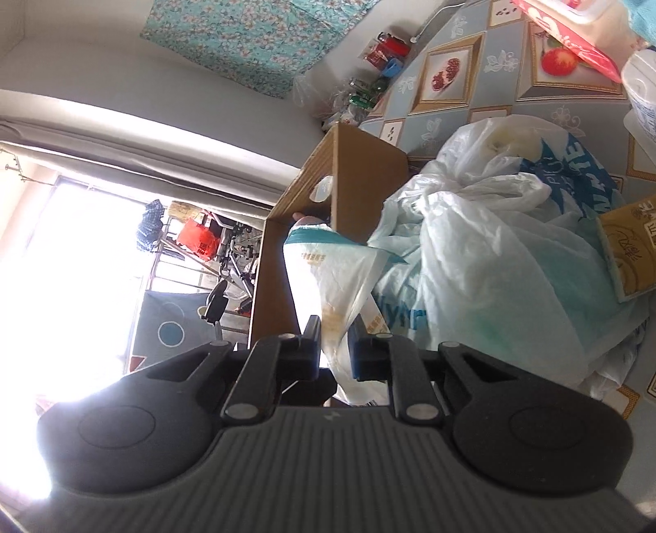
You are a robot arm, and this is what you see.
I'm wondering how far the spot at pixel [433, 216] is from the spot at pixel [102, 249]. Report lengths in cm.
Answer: approx. 295.0 centimetres
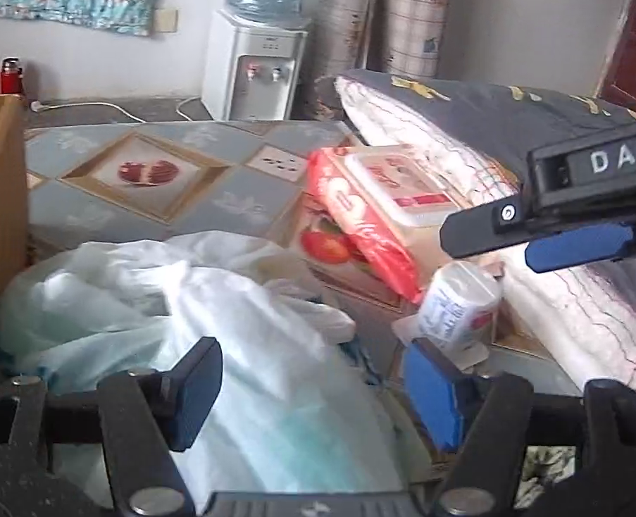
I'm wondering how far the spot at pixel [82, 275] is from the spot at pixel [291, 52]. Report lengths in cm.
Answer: approx. 150.3 centimetres
